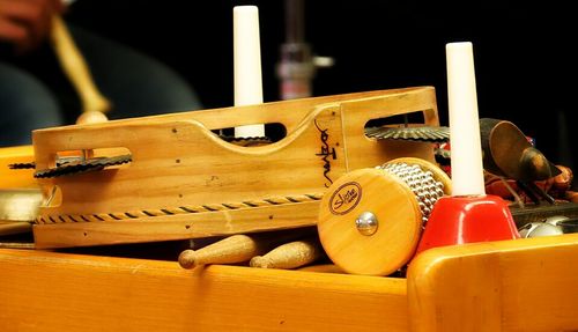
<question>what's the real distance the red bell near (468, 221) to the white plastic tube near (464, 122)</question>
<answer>2.2 inches</answer>
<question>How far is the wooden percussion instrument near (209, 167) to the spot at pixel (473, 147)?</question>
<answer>6.9 inches</answer>
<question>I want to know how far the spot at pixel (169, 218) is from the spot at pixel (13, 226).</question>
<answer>7.6 inches</answer>
